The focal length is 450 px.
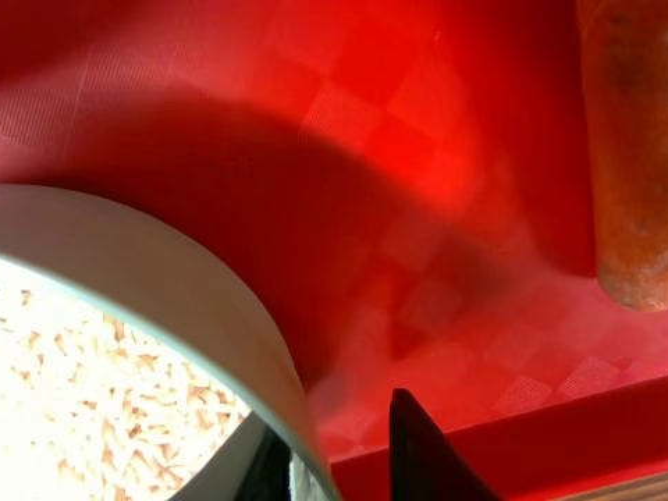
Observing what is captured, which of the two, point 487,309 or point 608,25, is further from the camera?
point 487,309

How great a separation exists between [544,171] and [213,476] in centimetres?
8.1

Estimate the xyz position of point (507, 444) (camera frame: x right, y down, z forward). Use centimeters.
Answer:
(4.4, 5.0, 11.4)

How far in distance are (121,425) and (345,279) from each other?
6.0 cm

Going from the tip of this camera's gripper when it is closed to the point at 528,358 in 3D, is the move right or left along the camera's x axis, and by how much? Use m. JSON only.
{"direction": "right", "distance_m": 0.047}

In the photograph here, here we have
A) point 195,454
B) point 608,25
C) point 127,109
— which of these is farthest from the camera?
point 195,454

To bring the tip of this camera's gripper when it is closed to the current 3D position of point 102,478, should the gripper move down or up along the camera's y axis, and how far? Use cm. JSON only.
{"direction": "down", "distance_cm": 1.8}

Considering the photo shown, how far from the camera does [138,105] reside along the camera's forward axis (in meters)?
0.08

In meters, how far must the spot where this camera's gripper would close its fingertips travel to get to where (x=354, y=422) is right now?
0.02

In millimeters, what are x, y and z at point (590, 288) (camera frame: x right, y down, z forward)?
(59, 9, 103)

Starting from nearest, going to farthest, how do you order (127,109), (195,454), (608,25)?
(608,25), (127,109), (195,454)

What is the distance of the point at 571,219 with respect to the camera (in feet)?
0.31

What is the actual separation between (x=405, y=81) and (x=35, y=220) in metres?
0.07

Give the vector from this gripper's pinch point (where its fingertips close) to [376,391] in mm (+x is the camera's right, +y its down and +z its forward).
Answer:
(10, 1, 17)

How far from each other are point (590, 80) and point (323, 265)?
5.9cm

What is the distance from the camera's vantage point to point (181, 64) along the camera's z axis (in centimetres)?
8.0

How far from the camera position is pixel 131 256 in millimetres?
74

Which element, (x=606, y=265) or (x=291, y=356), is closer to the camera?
(x=606, y=265)

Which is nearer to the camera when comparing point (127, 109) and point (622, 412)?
point (127, 109)

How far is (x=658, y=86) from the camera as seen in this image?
0.203 ft

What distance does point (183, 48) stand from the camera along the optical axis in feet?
0.26

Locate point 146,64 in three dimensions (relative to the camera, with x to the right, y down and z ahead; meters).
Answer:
(-0.033, -0.033, 0.080)

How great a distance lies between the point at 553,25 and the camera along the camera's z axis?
0.08 m

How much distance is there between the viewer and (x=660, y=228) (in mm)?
75

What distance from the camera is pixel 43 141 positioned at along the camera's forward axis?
0.277 ft

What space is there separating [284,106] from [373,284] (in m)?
0.04

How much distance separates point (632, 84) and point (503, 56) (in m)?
0.03
